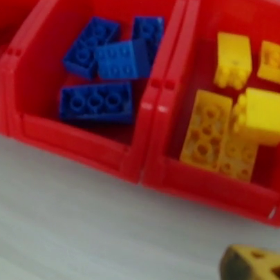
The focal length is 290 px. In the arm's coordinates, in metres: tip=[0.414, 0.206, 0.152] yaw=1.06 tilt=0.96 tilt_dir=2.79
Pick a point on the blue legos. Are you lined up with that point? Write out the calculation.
Blue legos: at (117, 61)
Going straight down, the gripper lands at: (140, 261)
Gap right in the image: about -0.005 m
Gap up in the image: about 0.163 m
Image right, in the arm's axes = (cos(yaw), sin(yaw)) = (cos(1.06), sin(1.06)) = (0.489, 0.872)
Image up, in the arm's axes = (-sin(yaw), cos(yaw)) = (-0.872, 0.489)
Move = gap right * image right + gap up * image up = -0.005 * (0.489, 0.872) + 0.163 * (-0.872, 0.489) = (-0.145, 0.075) m
Goal = tip + move = (0.414, 0.206) + (-0.145, 0.075) = (0.269, 0.281) m
Distance to move = sqrt((-0.145)^2 + 0.075^2) = 0.163 m
Lined up (within 0.02 m)? 0.163 >= 0.02, so no
